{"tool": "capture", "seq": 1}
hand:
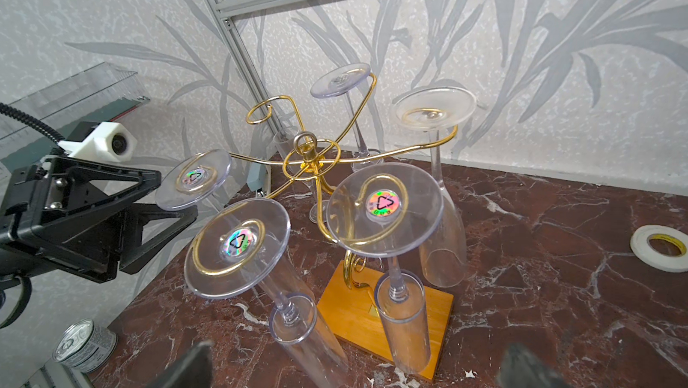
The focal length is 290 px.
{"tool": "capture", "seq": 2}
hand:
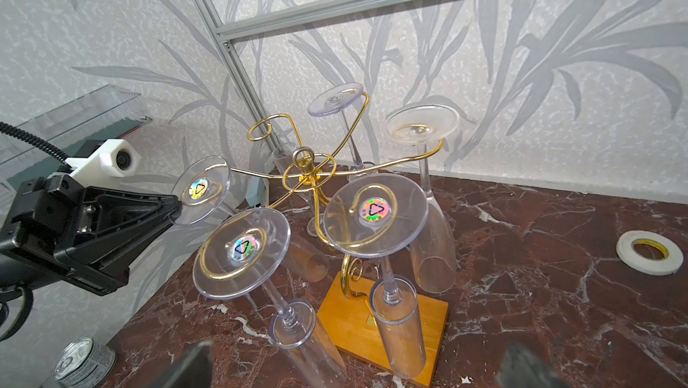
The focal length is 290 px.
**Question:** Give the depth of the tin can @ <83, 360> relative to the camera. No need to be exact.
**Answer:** About 54 centimeters.

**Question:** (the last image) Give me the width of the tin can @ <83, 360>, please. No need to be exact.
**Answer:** About 10 centimeters.

